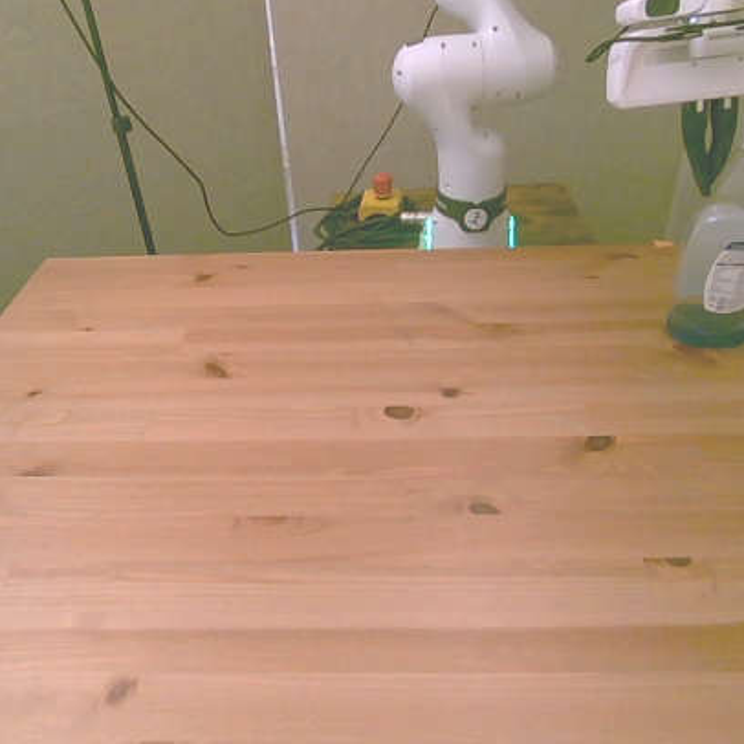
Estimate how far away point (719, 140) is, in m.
0.73
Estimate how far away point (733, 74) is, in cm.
70.1
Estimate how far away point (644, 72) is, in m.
0.71
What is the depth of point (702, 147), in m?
0.73
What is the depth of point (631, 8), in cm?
68.4
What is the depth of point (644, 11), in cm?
67.6
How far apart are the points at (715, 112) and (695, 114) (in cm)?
2.0
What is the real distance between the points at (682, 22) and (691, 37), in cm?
2.2
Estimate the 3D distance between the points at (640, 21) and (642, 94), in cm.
6.9
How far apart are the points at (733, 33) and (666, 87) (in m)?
0.08
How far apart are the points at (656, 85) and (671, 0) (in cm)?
7.7
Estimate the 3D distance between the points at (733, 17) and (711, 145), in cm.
12.3
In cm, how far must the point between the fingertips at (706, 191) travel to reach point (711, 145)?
4.8
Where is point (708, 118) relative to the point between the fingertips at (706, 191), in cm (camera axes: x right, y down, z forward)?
-1.4, -6.8, -3.3
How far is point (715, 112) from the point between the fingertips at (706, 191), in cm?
8.2
